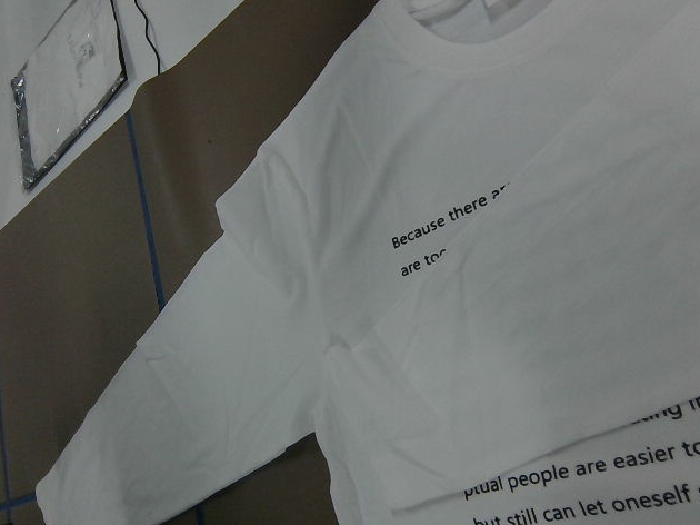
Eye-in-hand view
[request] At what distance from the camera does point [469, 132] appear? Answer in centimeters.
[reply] 37.0 centimeters.
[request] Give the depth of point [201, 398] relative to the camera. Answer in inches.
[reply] 19.8 inches.
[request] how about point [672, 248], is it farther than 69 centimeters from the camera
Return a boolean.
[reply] False
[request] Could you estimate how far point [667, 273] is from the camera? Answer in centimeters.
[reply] 29.3 centimeters.
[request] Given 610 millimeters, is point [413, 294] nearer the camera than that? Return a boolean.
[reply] True
